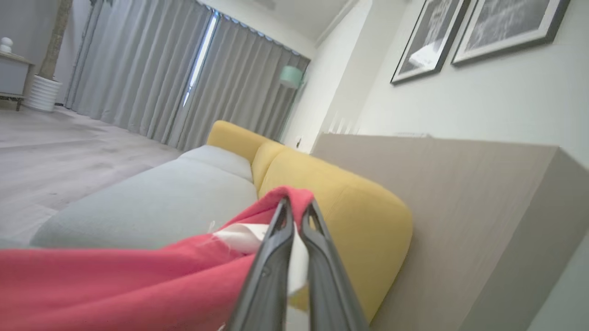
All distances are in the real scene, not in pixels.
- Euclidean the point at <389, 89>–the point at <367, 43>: 0.477 meters
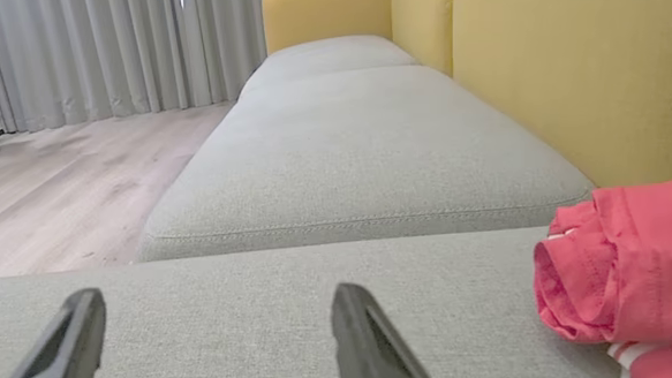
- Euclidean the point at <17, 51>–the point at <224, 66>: 1.391 meters
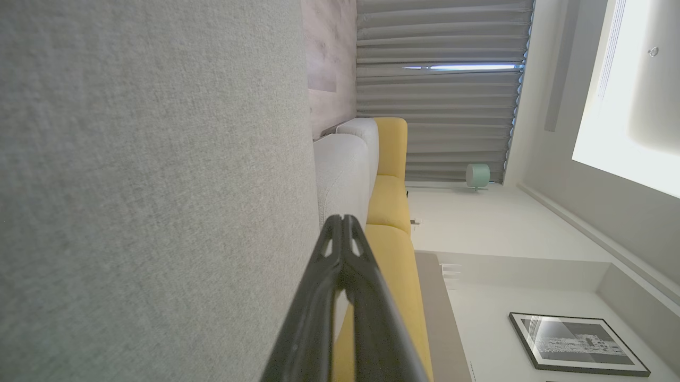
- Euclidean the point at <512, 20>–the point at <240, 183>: 3.907 meters
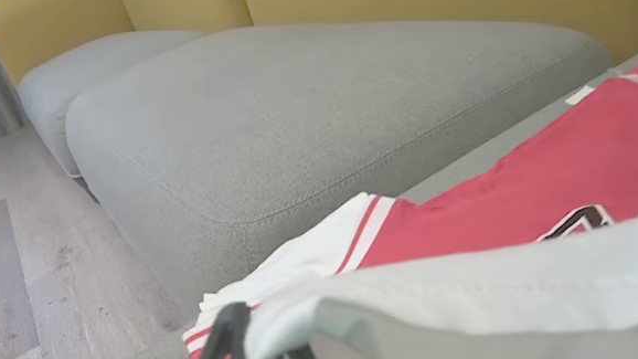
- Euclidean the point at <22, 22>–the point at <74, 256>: 1.455 meters
